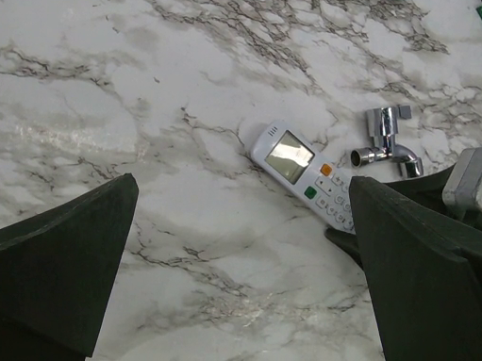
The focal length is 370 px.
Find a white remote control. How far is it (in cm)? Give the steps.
Position in the image: (282, 153)
Edges: (297, 195), (327, 160)
Size in pixels = sqrt((327 - 297)^2 + (195 - 160)^2) = 46 px
Physical size: about 4.4 cm
Distance from the camera = focal length * physical size / size in pixels = 370 * 4.4 / 46 = 35.4 cm
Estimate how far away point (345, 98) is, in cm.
38.9
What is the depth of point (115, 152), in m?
0.299
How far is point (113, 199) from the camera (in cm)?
13.4
